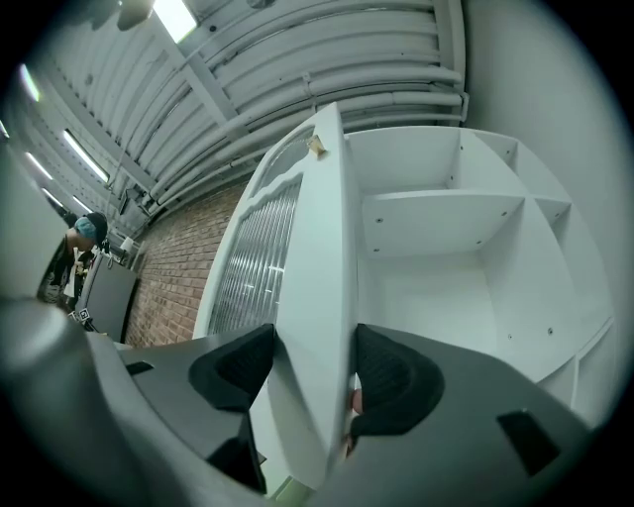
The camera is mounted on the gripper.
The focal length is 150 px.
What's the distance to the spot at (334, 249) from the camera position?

It's about 104 mm away.

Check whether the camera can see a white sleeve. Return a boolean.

False

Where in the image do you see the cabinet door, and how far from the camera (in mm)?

(319, 218), 120 mm

